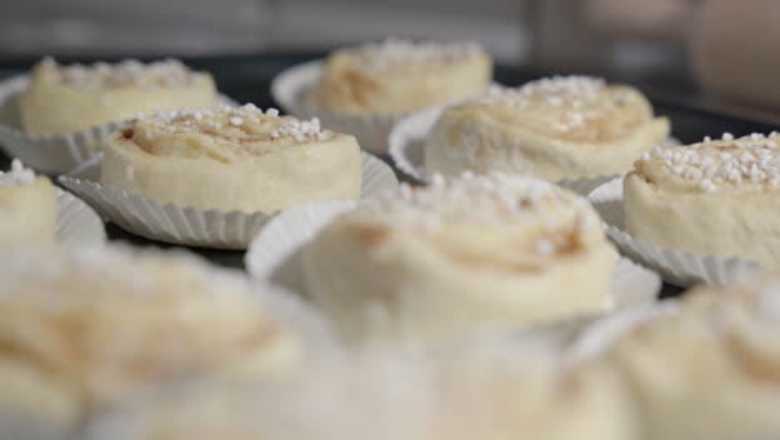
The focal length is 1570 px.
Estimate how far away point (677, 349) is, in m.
0.332
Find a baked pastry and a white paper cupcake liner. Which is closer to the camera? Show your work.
Baked pastry: at (459, 260), depth: about 37.6 cm
White paper cupcake liner: at (315, 215), depth: about 43.0 cm
Comparison: 37.6 < 43.0
Answer: baked pastry
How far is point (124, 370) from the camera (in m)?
0.318
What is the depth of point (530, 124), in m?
0.534
